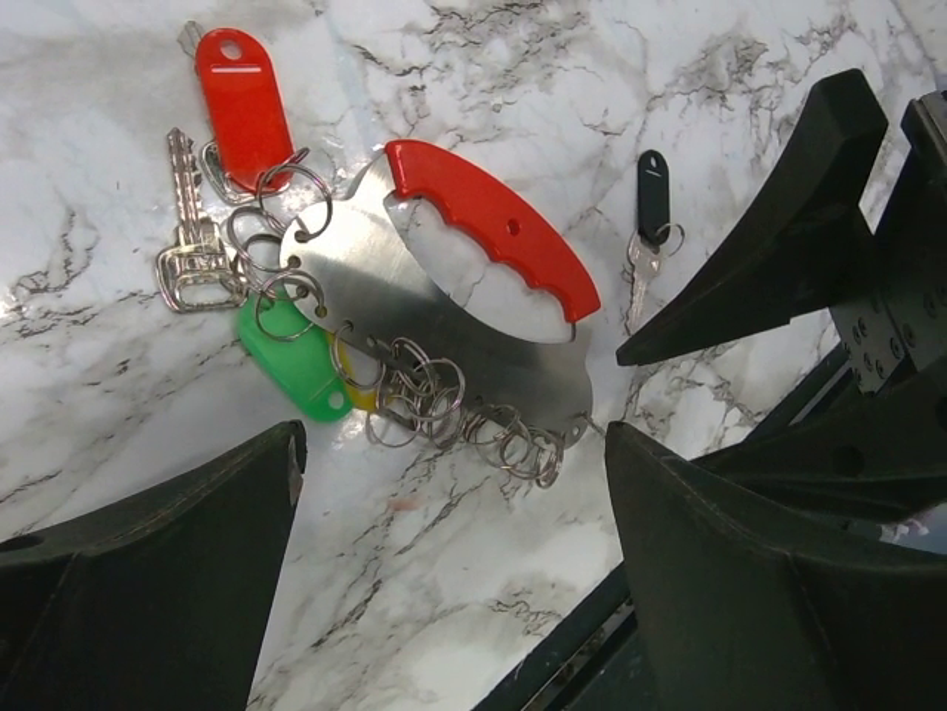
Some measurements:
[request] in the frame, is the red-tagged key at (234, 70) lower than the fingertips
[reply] No.
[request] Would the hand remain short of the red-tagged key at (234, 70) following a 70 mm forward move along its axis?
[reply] yes
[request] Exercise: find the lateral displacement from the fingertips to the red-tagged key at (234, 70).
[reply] The left/right gap between the gripper fingers and the red-tagged key at (234, 70) measures 67 mm to the left.
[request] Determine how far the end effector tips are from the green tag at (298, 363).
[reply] Distance from the fingertips to the green tag at (298, 363): 66 mm.
